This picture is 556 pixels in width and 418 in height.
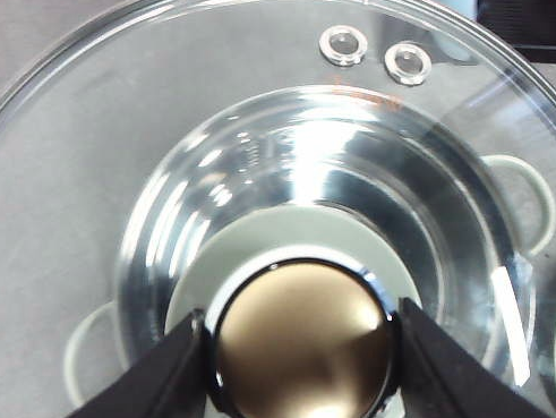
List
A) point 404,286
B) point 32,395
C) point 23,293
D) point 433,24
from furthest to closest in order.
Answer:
point 32,395
point 23,293
point 433,24
point 404,286

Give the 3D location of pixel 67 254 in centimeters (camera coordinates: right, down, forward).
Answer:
(-8.6, 1.8, 21.7)

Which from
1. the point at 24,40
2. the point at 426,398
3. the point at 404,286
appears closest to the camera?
the point at 426,398

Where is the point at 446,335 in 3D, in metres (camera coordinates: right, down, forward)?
(0.035, 0.026, 0.105)

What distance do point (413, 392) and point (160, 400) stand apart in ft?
0.163

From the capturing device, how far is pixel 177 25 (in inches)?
6.92

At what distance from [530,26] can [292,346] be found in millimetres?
488

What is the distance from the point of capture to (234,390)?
0.111m

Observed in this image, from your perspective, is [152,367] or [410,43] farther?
[410,43]

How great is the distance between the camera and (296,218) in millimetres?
136

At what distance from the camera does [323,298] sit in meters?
0.114

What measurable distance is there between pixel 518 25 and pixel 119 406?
51.7 cm

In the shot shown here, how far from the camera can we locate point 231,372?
0.366 feet

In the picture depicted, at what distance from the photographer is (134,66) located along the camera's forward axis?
18.1 cm

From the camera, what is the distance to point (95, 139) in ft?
0.638

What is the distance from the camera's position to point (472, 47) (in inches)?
6.91

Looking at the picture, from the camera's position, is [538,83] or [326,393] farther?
[538,83]

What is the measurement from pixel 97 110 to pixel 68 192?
0.116 ft

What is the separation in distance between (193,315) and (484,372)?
0.205ft

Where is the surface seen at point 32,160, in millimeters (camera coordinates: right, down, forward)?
(-84, -17, 182)

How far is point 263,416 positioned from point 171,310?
0.042 metres

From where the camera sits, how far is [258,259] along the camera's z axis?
0.118 metres

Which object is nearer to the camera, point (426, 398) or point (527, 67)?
point (426, 398)
